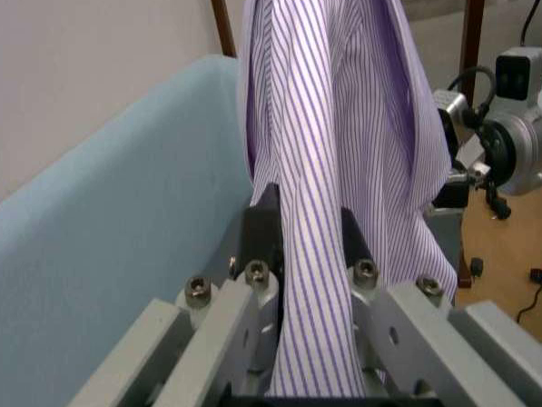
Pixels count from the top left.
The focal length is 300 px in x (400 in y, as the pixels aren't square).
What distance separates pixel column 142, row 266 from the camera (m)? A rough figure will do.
About 0.68 metres

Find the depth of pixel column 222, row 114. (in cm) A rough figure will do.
About 94 centimetres

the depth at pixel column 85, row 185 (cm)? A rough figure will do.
About 58 centimetres

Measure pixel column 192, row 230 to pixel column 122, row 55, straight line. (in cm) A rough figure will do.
About 37 centimetres

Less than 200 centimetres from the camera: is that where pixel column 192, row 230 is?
Yes

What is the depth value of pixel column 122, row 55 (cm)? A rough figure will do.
About 71 centimetres

